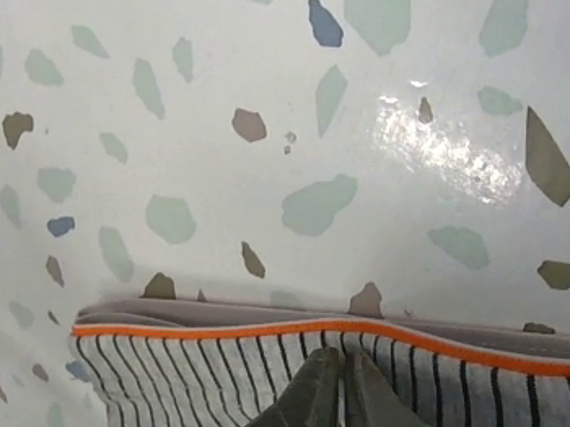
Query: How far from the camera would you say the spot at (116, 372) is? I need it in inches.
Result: 8.4
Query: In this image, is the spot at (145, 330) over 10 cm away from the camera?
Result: Yes
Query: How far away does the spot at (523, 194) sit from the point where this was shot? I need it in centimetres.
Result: 12.0
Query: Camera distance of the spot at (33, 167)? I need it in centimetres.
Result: 21.9
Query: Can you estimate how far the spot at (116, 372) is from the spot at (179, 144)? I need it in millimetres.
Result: 86
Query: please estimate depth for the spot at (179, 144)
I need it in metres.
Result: 0.174
